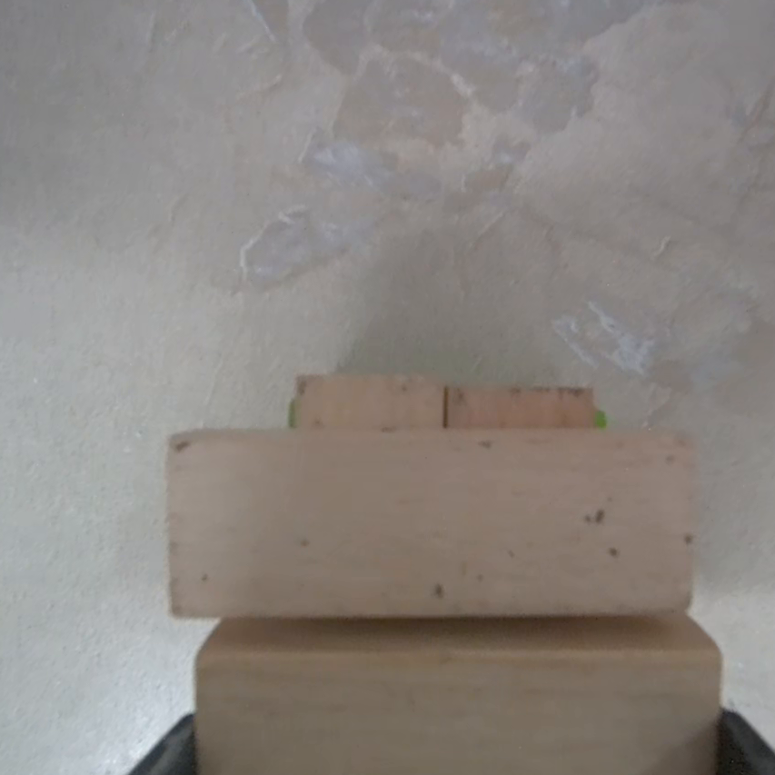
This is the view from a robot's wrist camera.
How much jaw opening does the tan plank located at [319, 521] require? That'd be about 2.5 centimeters.
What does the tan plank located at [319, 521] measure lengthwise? 7.4 centimeters end to end.
